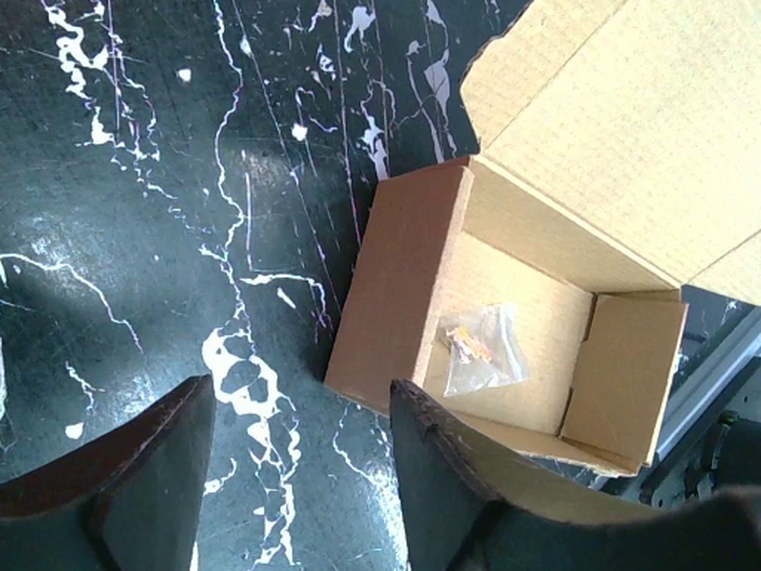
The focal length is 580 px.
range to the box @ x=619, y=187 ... 23.7 centimeters
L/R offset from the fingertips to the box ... 13.0 centimeters to the right
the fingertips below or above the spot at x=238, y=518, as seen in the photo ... above
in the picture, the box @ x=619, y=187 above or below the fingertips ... above
